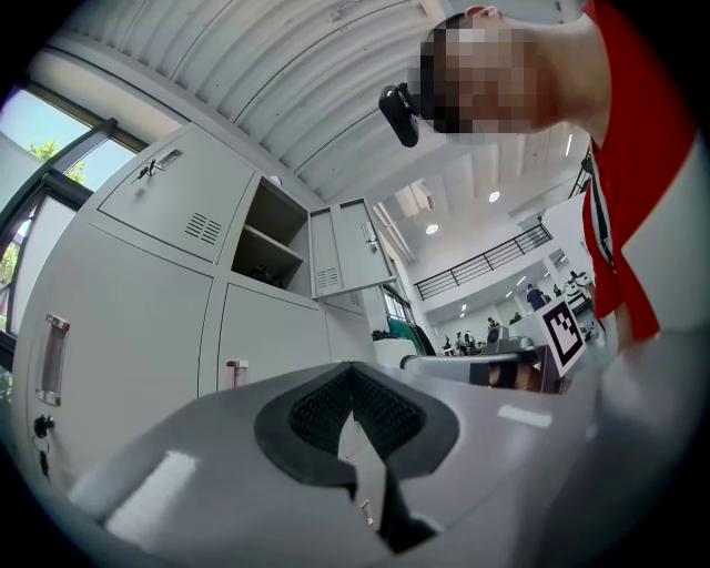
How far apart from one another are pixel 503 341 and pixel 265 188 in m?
0.76

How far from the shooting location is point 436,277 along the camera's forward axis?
6.79m

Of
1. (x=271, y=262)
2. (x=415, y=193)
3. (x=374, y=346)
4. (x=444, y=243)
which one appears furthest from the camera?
(x=444, y=243)

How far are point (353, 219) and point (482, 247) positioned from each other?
24.877 ft

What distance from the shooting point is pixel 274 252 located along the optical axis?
548mm

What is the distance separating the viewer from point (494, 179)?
17.316ft

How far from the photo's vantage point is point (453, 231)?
6658 mm

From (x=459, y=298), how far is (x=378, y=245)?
22.699ft

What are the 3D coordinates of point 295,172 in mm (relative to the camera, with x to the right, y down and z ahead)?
(-583, -1099, 1443)

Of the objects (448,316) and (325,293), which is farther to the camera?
(448,316)

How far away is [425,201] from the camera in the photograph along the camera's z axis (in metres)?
4.84

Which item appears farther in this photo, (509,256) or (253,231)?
(509,256)

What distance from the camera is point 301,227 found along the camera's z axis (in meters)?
0.71

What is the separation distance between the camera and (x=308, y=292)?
1.791 ft

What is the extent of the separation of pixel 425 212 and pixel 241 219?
23.147 ft

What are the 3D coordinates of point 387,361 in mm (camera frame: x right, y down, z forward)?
(146, 345, 687)

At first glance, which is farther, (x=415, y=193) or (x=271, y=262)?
(x=415, y=193)

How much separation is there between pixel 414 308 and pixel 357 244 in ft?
19.91

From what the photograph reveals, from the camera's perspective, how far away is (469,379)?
105mm

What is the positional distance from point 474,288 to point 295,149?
7182 mm

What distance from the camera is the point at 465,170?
5.00 metres

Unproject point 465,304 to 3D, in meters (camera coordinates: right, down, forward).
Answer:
(4.757, 0.943, 6.380)

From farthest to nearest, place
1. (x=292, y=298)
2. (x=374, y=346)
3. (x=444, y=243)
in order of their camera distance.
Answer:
(x=444, y=243), (x=374, y=346), (x=292, y=298)
